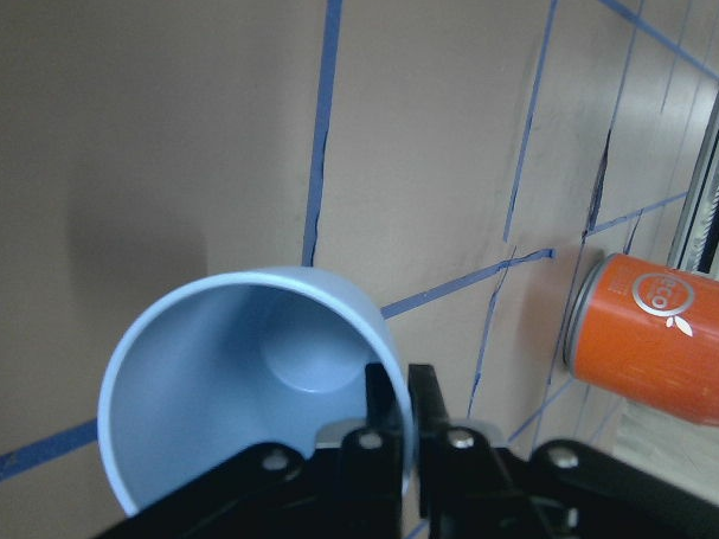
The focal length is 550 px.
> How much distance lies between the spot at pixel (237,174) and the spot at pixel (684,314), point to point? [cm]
61.2
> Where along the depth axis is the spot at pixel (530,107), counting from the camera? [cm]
42.4
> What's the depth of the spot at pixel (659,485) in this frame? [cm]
9.7
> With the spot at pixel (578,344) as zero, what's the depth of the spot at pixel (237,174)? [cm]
-48.6
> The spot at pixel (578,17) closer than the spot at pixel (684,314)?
yep
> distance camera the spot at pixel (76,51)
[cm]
16.2
